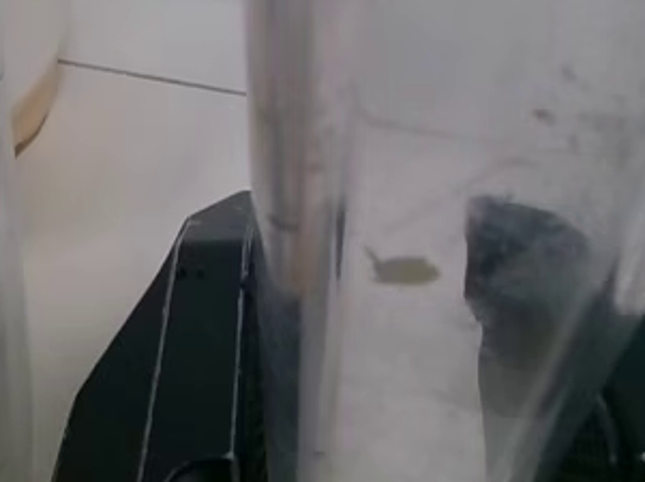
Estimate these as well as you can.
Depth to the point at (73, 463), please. 0.060 m.
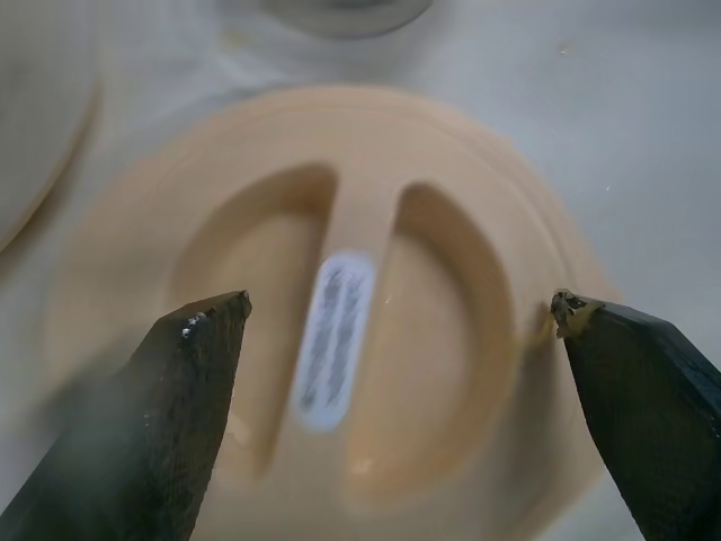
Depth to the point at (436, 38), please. 0.143 m.
